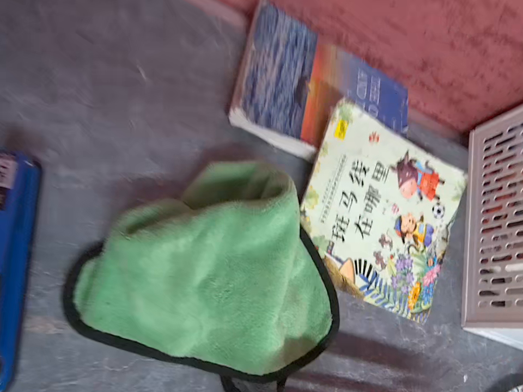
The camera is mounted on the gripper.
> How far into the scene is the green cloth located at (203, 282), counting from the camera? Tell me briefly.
The range from the camera to the green cloth located at (203, 282) is 11.2 in.
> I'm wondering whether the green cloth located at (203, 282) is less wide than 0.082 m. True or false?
False.
